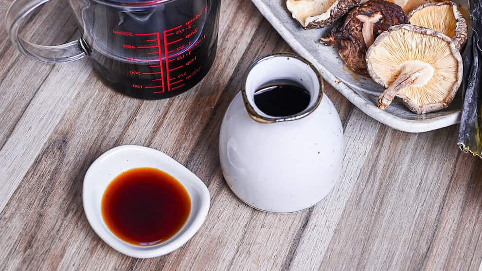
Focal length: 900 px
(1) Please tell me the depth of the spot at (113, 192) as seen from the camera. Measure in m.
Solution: 0.514 metres
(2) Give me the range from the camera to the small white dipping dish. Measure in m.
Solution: 0.522 metres
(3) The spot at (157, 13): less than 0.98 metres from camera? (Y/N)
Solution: Y
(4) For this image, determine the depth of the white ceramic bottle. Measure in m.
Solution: 0.478 metres
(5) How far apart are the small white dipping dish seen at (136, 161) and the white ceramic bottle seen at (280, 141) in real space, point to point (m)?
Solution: 0.096 metres
